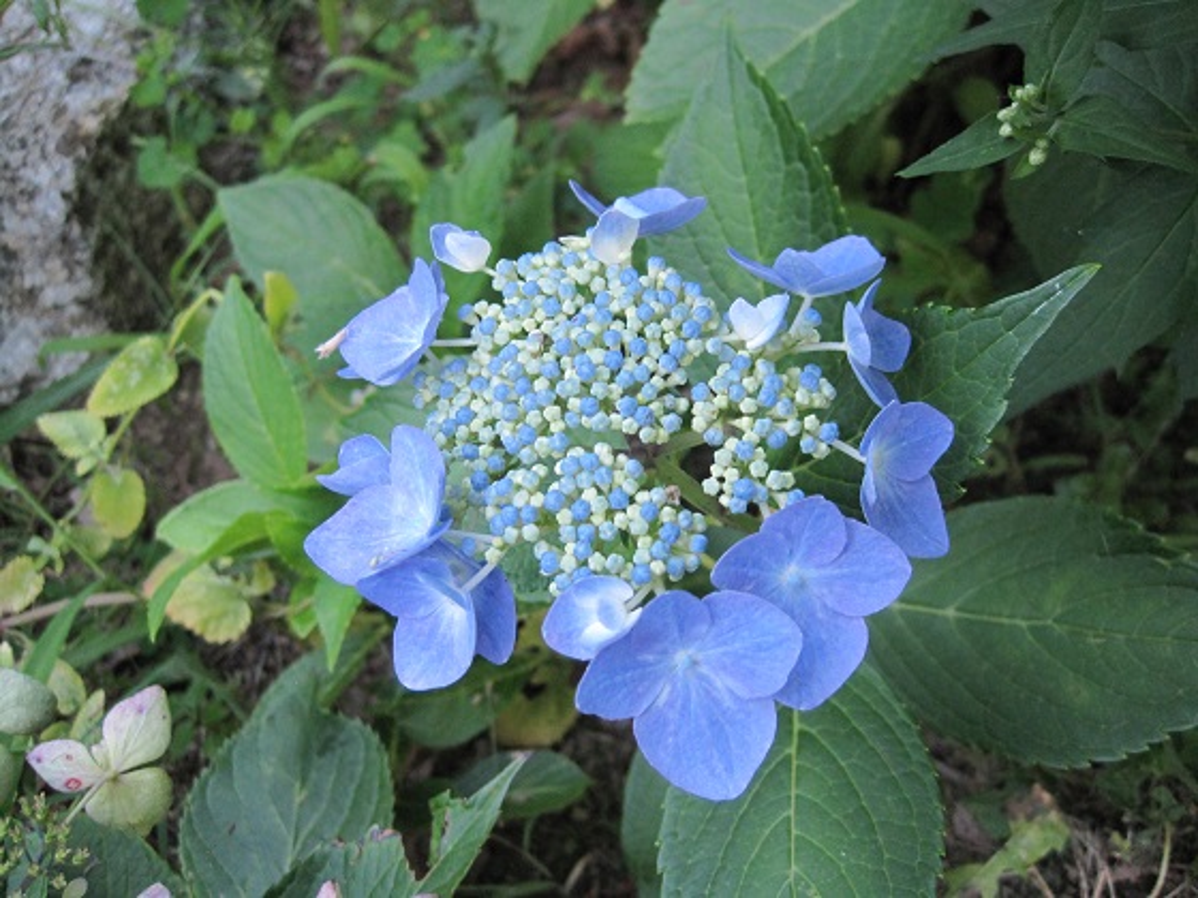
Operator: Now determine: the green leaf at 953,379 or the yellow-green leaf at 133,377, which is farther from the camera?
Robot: The yellow-green leaf is the more distant one.
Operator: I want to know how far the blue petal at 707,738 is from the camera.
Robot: Estimated at 33 cm.
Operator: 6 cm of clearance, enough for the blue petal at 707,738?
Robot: Yes
